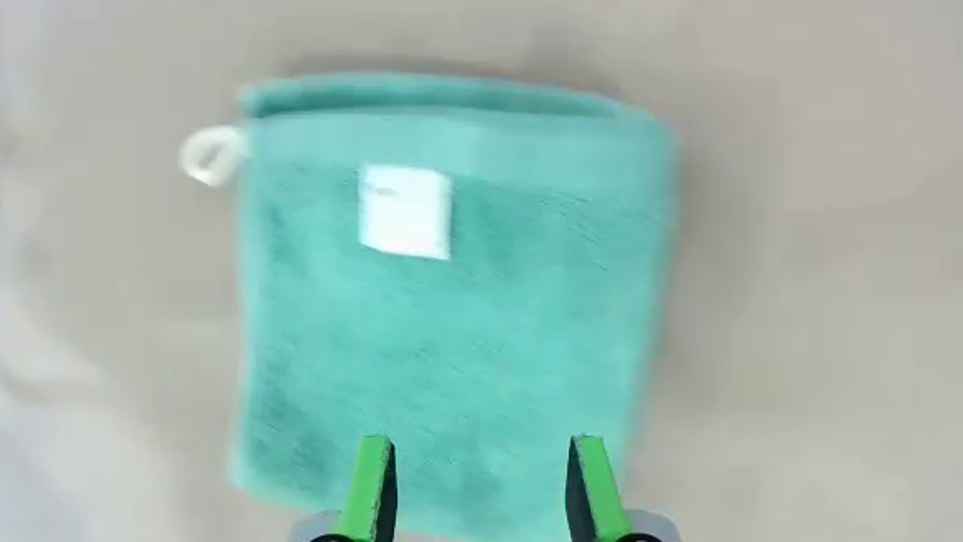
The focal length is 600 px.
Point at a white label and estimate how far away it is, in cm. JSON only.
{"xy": [403, 200], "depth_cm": 21.0}
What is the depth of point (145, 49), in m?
0.243
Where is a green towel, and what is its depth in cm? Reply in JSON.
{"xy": [484, 354], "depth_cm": 22.0}
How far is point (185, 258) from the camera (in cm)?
27.5
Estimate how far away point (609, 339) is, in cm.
20.2
